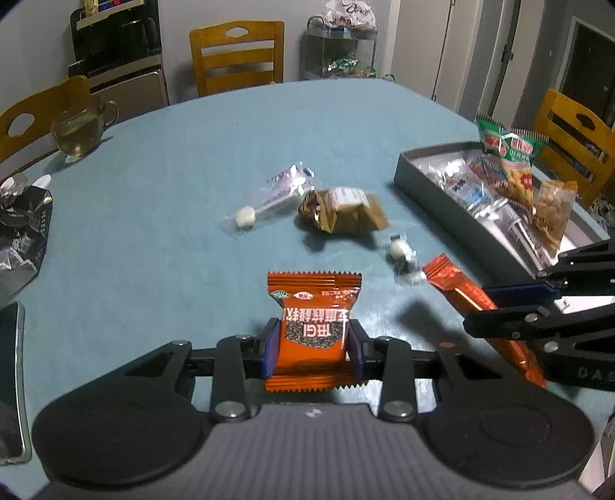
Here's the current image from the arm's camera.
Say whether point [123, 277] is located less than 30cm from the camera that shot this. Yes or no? Yes.
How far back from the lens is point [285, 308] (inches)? 5.7
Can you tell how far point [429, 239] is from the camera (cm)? 26.3
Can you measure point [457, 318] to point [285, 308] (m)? 0.147
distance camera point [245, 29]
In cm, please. 101.8
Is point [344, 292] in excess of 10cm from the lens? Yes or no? Yes.
